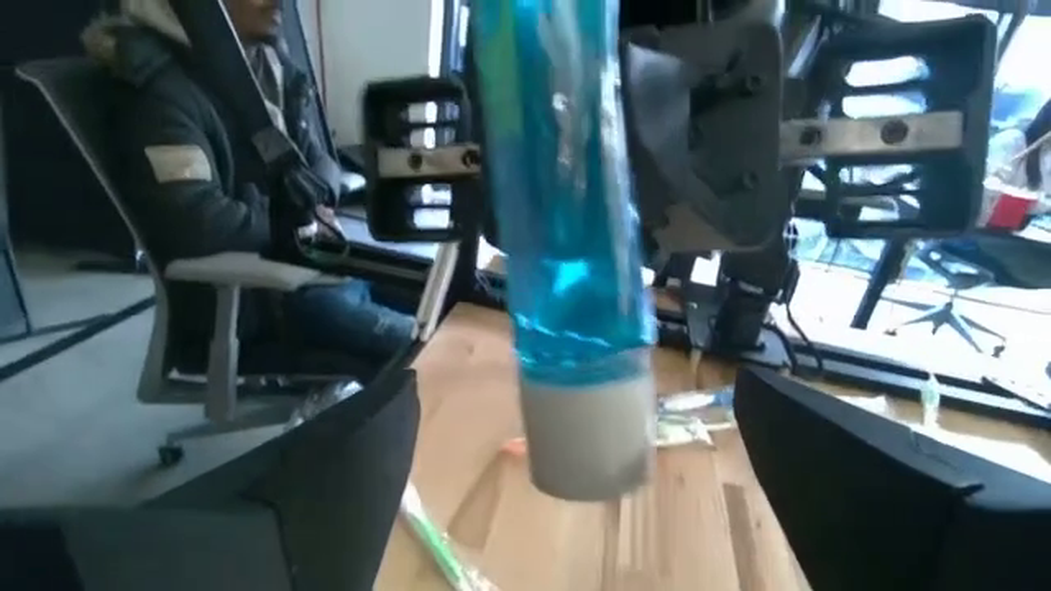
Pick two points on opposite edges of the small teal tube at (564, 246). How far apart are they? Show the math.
Actual size ≈ 2.2 cm
Edge pixels: (507, 253), (637, 238)
Apparent size = √((637 − 507)² + (253 − 238)²) = 131 px
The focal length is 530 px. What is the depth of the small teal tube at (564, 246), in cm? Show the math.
Depth = focal length × actual size / apparent size = 530 × 2.2 / 131 = 8.9 cm
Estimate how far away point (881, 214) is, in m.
0.159
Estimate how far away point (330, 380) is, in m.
1.141
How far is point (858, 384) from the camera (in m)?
0.627
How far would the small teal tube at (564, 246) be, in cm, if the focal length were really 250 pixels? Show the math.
Depth = focal length × actual size / apparent size = 250 × 2.2 / 131 = 4.2 cm
